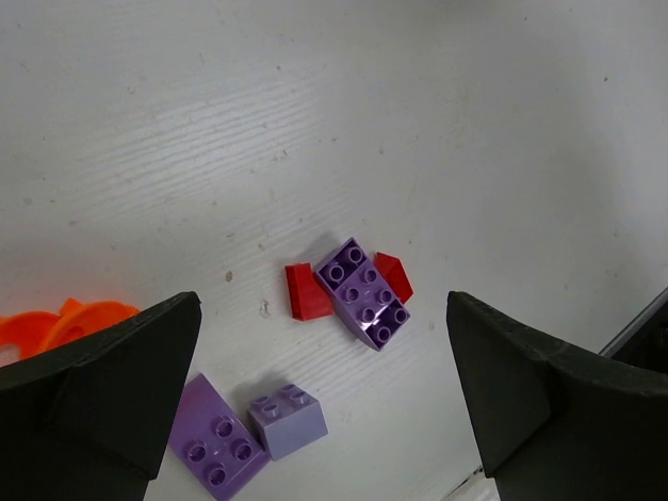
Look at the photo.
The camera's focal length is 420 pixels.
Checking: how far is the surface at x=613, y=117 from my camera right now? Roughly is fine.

about 40 centimetres

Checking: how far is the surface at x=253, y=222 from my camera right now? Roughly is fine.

about 24 centimetres

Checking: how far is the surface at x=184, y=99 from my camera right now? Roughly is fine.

about 22 centimetres

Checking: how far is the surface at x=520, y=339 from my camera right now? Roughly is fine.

about 10 centimetres

